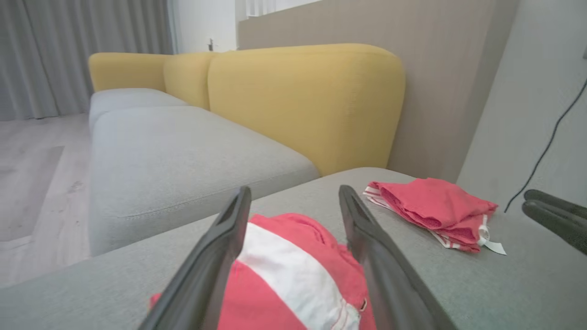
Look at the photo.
I'd like the distance from the camera to the garment at (284, 256). A rough figure will do. Write numbers in words.
Seventeen centimetres
Depth order question: does the spot at pixel (56, 218) come after the spot at pixel (72, 144) going away from the camera?
No
How far back is the spot at pixel (213, 45) relative to the spot at pixel (386, 309), as seen by the camera? A rough figure will do. Write numbers in words.
One hundred eighty-two centimetres
The spot at pixel (208, 104) and the spot at pixel (57, 110): which of them is farther from the lens?
The spot at pixel (57, 110)
depth from camera for the spot at pixel (113, 41)
A rough figure will do. Write numbers in words.
Two hundred forty-eight centimetres
Give the 3D distance separating the garment at (284, 256) and the spot at pixel (386, 309). A rough figure will do. Write numbers in words.
Eleven centimetres
What distance separates the spot at pixel (56, 218) from the spot at pixel (213, 45)? A rough figure will do. Write numbers in words.
One hundred sixty-seven centimetres
